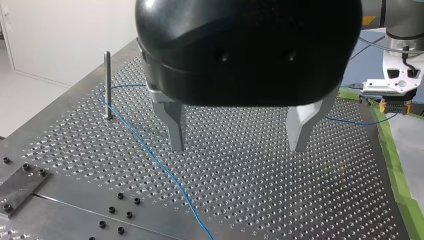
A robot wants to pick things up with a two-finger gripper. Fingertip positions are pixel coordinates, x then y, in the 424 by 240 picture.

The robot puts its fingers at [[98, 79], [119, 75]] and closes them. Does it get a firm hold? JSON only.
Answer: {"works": true}

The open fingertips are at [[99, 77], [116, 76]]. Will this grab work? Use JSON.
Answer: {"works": true}

